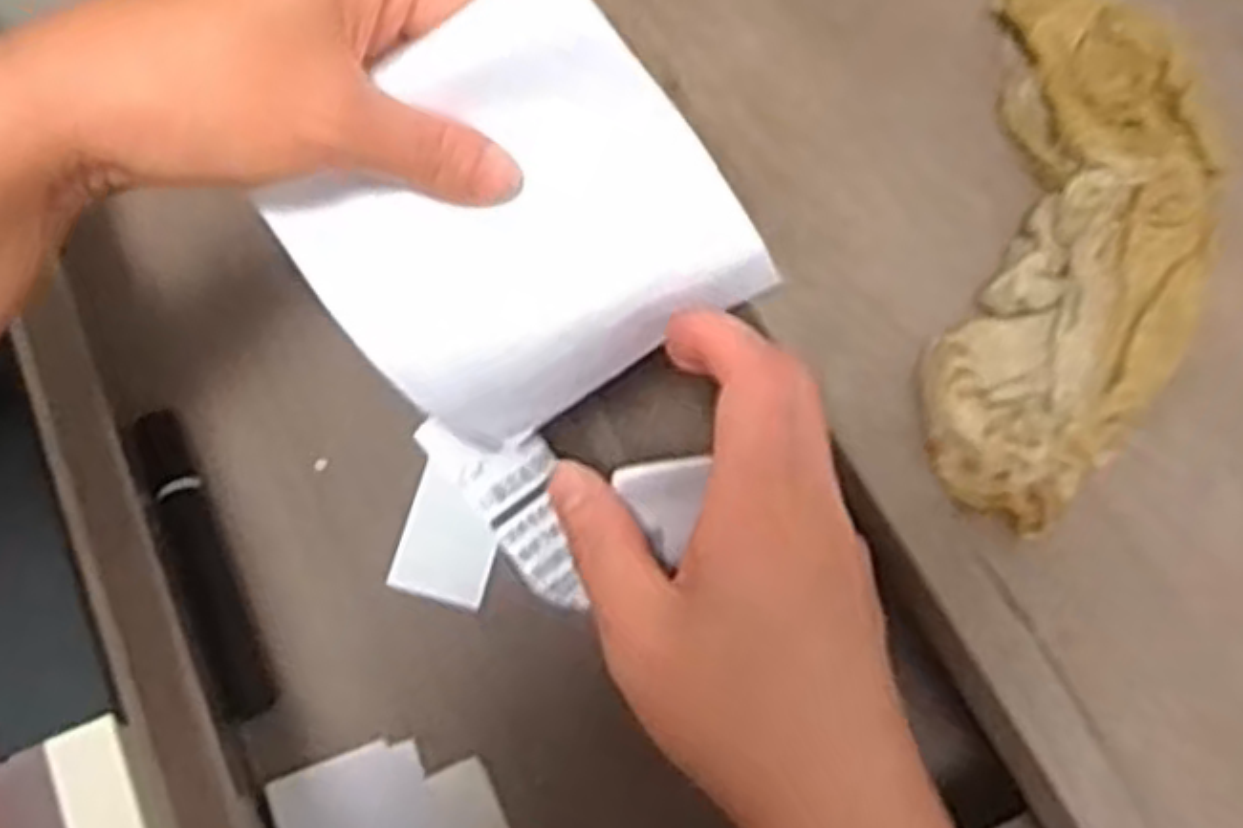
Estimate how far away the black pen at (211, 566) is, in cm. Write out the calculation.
Opposite edges: (144, 414), (257, 718)
True size parallel to the image plane ≈ 12.8 cm
Apparent size = √((257 - 144)² + (718 - 414)²) = 324 px
Focal length ≈ 1220 px
Distance from the camera = focal length · true size / apparent size = 1220 · 12.8 / 324 = 48.2 cm
